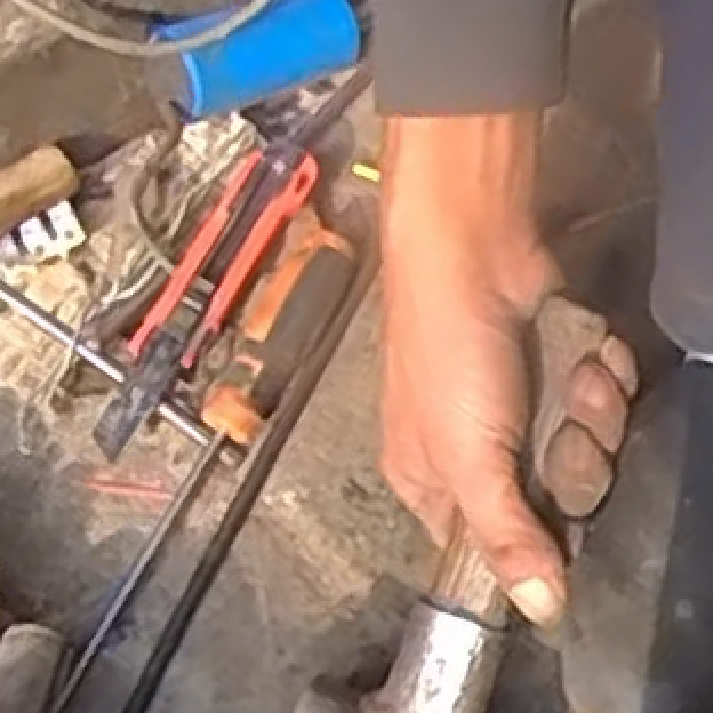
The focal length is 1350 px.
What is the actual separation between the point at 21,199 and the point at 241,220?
112mm

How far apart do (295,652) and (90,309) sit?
195 millimetres

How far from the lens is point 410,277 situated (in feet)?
1.50

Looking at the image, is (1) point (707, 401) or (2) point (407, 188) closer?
(2) point (407, 188)

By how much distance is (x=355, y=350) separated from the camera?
642 mm

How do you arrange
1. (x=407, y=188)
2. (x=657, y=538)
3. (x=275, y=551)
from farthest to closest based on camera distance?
1. (x=275, y=551)
2. (x=657, y=538)
3. (x=407, y=188)

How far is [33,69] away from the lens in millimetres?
657

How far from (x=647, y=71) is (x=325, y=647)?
34.3cm

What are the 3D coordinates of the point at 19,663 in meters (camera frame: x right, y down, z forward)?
(-0.127, 0.116, 0.531)

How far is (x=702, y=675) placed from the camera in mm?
505

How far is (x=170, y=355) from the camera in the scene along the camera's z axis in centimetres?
62.8

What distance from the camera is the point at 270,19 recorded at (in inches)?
27.39

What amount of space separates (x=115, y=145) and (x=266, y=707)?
1.025 ft

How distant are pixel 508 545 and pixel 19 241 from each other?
32.9cm

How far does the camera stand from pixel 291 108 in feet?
2.44

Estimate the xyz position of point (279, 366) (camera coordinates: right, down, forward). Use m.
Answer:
(-0.035, 0.004, 0.620)

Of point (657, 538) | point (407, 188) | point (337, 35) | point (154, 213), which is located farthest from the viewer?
point (337, 35)

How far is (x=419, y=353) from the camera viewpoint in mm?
462

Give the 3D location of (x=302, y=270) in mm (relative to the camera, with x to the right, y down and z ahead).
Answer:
(-25, -40, 633)

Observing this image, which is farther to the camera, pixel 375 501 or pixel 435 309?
pixel 375 501

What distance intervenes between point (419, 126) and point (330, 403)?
204 mm

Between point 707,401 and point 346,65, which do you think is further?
point 346,65

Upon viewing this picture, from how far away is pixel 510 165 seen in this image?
0.47 m
